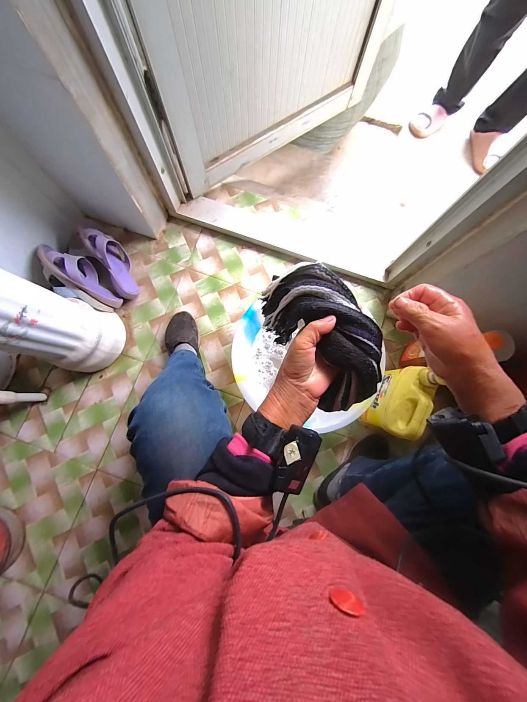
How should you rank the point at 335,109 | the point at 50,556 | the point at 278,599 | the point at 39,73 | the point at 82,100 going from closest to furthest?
1. the point at 278,599
2. the point at 82,100
3. the point at 39,73
4. the point at 50,556
5. the point at 335,109

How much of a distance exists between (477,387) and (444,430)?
54 millimetres

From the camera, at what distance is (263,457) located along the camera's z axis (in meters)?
0.295

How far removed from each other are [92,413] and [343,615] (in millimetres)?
755

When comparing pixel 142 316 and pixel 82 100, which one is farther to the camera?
pixel 142 316

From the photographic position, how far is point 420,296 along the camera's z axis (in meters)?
0.301

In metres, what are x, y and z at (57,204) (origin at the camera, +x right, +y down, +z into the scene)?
(-0.572, -0.406, 0.721)

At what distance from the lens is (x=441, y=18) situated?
3.253 ft

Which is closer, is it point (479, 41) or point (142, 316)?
point (142, 316)

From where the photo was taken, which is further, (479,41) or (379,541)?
(479,41)

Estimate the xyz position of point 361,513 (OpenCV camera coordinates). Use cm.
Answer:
(14.6, 24.2, 38.6)

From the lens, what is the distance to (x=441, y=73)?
1.058 metres

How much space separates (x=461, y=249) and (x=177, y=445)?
610 mm

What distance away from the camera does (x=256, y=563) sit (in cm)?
17.5

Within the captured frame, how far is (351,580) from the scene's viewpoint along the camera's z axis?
0.181m

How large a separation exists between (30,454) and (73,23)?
0.879 m

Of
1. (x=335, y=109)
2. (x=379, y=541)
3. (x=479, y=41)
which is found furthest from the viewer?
(x=479, y=41)

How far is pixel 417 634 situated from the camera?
16.2 centimetres

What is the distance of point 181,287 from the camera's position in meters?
0.760

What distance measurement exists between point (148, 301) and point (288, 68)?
2.301ft

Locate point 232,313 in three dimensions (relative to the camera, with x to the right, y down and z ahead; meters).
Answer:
(-0.088, -0.107, 0.745)

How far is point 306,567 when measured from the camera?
188 millimetres

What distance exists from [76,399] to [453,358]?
2.764 ft
